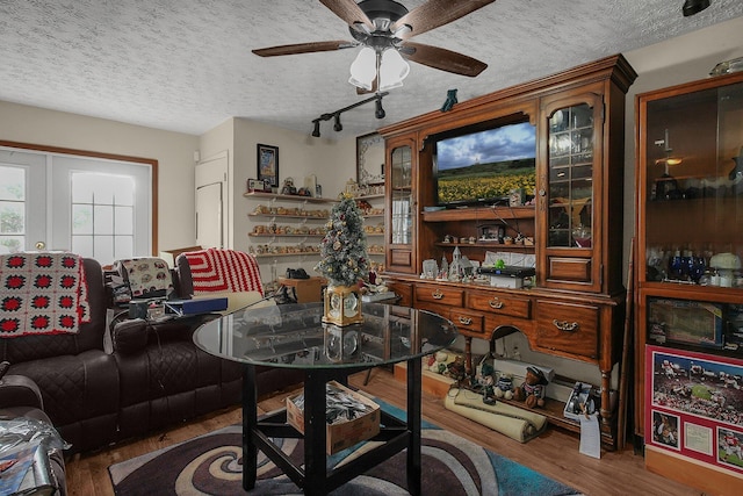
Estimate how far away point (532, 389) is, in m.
2.58
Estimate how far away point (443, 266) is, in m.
3.15
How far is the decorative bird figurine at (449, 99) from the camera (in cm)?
282.9
